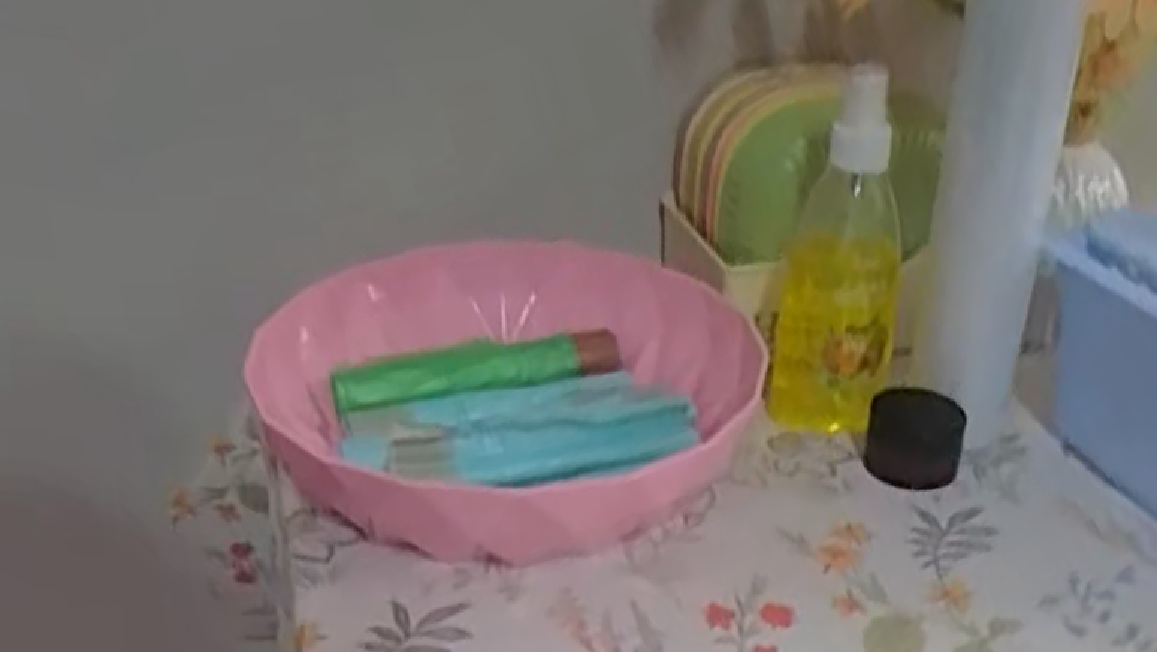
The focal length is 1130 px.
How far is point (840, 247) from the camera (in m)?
0.537
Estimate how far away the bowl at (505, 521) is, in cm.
55.1
